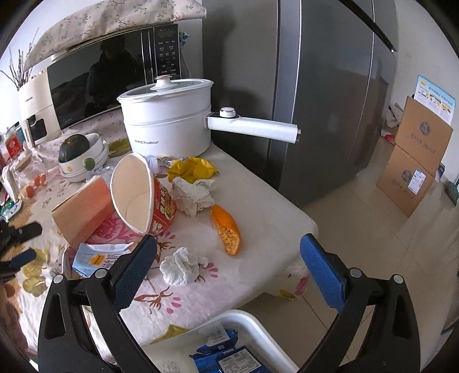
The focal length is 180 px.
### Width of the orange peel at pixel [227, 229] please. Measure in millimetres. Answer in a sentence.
Width-wise, the orange peel at pixel [227, 229] comes in at 33 millimetres.

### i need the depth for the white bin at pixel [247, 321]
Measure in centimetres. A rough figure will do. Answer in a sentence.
The white bin at pixel [247, 321] has a depth from the camera of 21 centimetres.

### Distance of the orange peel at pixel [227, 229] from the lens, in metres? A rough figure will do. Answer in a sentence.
Measured from the camera, the orange peel at pixel [227, 229] is 0.25 metres away.

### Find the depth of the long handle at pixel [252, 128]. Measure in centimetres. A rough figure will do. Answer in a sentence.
The estimated depth of the long handle at pixel [252, 128] from the camera is 35 centimetres.

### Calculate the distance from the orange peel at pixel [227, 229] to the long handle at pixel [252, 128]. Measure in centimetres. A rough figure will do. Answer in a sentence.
The estimated distance from the long handle at pixel [252, 128] to the orange peel at pixel [227, 229] is 22 centimetres.

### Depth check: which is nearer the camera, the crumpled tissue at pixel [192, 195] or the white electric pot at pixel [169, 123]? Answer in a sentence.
Of the crumpled tissue at pixel [192, 195] and the white electric pot at pixel [169, 123], nearest the camera position is the crumpled tissue.

